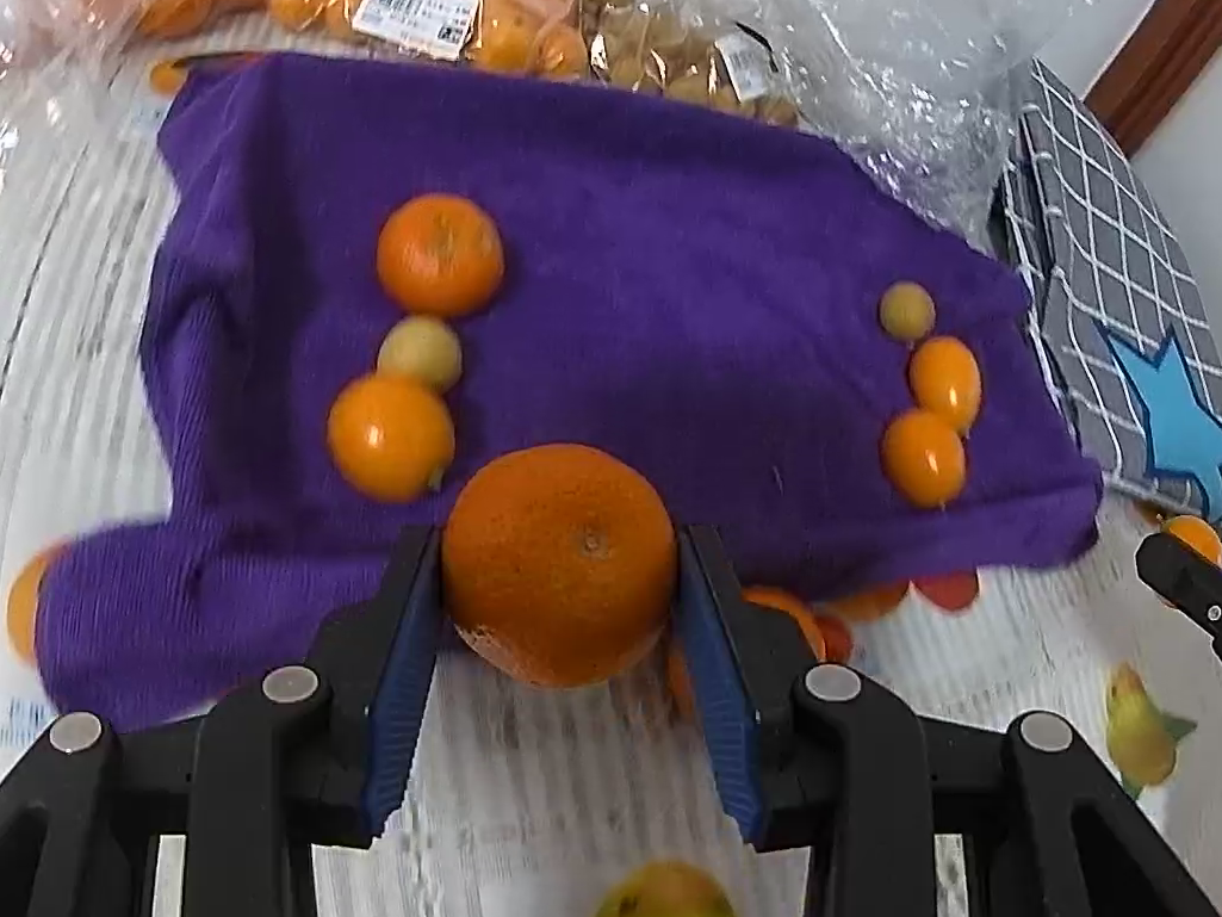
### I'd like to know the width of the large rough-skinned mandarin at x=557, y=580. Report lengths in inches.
Approximately 1.4 inches.

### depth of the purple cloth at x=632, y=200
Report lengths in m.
Maybe 0.312 meters.

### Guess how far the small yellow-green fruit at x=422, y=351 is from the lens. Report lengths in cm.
Close to 20.9 centimeters.

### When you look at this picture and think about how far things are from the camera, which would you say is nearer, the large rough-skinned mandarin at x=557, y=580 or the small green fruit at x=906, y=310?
Closer: the large rough-skinned mandarin

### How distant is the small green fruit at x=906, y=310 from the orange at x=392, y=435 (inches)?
Around 9.1 inches.

